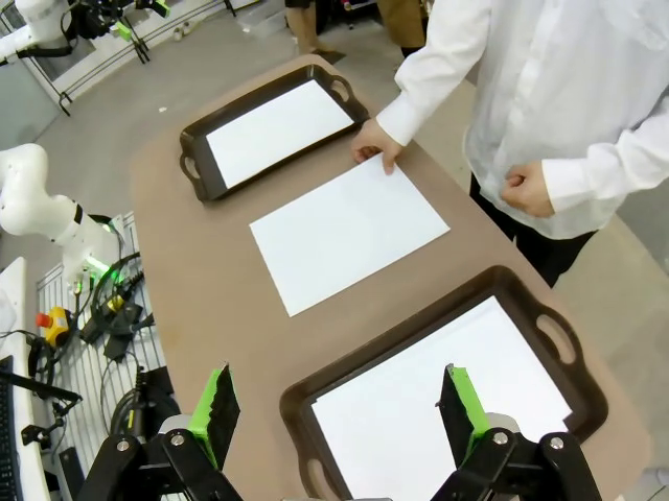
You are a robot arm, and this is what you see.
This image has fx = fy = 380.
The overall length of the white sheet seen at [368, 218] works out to 0.291 m.
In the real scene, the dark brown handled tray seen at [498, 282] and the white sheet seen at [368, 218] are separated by 0.241 m, point to point.
